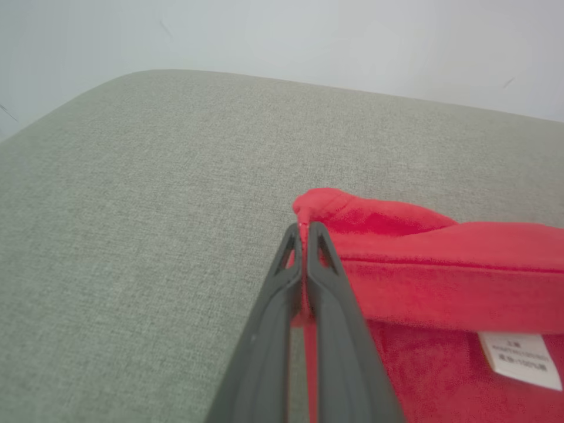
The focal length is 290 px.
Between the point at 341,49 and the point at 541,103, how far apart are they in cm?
35.9

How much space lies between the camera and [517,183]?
0.21 metres

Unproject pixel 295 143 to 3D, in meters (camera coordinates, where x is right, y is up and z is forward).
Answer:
(0.012, 0.057, 0.242)

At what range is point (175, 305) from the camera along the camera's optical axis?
0.14 m

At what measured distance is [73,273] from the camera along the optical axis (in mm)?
156

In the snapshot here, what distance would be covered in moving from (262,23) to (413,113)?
319 mm

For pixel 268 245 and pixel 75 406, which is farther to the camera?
pixel 268 245

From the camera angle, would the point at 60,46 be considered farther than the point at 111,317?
Yes

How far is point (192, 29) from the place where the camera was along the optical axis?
502 mm

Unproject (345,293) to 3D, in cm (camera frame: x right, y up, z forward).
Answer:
(1.7, -2.2, 7.4)

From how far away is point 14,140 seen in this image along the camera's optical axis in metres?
0.26

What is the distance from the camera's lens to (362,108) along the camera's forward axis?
30.2 cm

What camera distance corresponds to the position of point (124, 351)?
0.425ft

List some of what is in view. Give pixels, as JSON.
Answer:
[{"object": "garment", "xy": [482, 275]}]

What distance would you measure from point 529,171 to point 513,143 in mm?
50

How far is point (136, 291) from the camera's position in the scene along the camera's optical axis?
0.487 ft

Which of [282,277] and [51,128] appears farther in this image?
[51,128]

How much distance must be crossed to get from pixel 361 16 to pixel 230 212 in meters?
0.43
